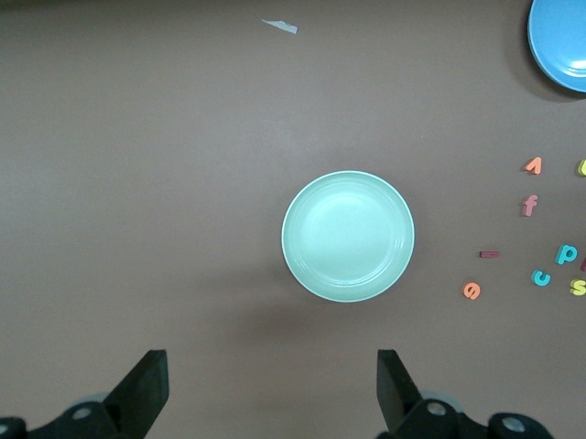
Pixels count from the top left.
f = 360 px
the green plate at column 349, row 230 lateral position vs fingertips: right 9.1 centimetres
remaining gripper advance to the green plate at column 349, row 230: 38.3 centimetres
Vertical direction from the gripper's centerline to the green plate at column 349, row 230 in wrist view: up
